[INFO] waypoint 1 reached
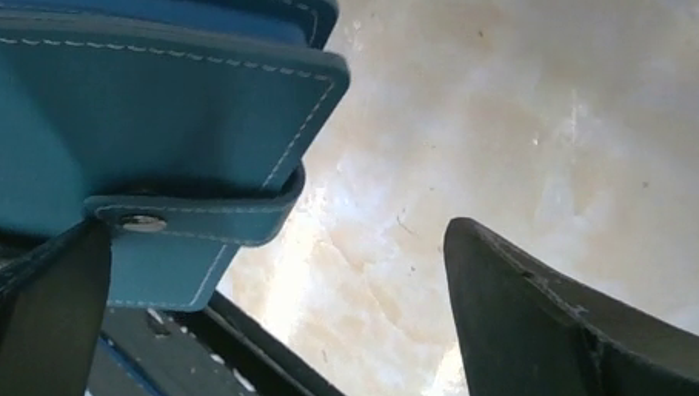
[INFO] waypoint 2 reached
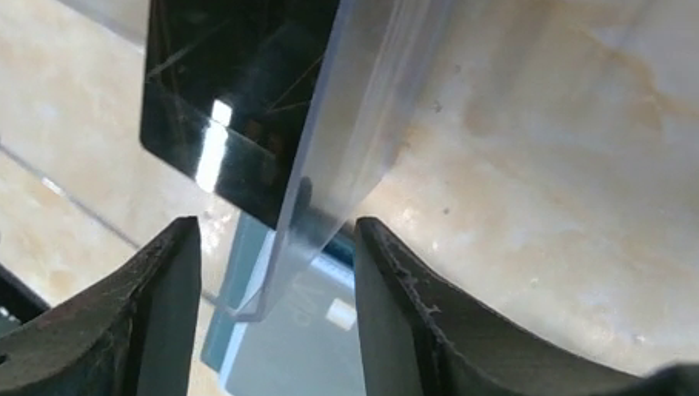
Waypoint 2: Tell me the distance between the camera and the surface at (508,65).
About 15.4 centimeters.

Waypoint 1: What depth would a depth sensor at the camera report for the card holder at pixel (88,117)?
About 10.7 centimeters.

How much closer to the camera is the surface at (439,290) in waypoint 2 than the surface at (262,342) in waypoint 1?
21.0 centimeters.

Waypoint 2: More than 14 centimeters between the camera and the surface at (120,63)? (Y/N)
Y.

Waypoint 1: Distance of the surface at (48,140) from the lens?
About 10.9 centimeters.

